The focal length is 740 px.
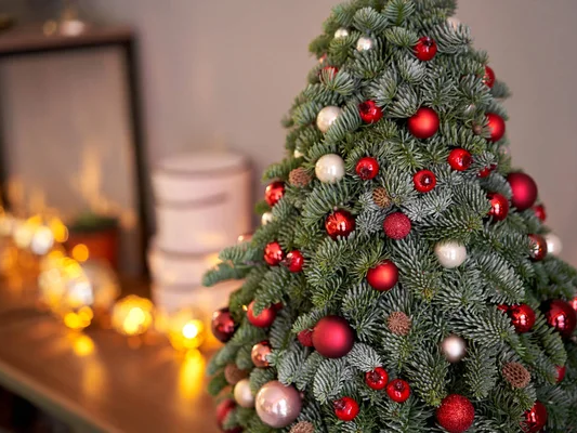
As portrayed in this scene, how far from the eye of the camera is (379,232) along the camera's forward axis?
83 cm

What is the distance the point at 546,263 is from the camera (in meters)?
0.92

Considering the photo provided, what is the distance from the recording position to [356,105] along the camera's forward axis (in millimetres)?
828

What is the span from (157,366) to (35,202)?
1088 millimetres

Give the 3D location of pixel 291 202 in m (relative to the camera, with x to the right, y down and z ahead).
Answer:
(0.00, -0.02, 0.88)

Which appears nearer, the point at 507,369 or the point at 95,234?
the point at 507,369

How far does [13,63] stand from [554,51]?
1700 mm

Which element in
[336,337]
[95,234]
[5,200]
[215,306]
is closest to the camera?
[336,337]

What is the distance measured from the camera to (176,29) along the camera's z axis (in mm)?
1744

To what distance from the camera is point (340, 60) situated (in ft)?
2.81

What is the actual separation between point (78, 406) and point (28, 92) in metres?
1.25

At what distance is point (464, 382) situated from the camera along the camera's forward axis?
83cm

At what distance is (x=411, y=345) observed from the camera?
0.80 meters

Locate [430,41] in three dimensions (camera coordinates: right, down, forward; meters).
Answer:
(0.16, -0.19, 0.82)

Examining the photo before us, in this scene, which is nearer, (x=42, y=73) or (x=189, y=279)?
(x=189, y=279)

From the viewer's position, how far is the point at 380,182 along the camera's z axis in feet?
2.66

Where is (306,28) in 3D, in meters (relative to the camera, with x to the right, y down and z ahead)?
(0.04, -0.37, 1.46)

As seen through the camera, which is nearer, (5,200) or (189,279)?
(189,279)

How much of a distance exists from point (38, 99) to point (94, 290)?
832 mm

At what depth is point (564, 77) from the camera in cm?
114

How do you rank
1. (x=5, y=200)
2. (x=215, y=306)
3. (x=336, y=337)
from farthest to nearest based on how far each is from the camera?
(x=5, y=200) > (x=215, y=306) > (x=336, y=337)

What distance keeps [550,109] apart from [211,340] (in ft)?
2.62

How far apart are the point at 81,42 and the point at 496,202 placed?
1.23m
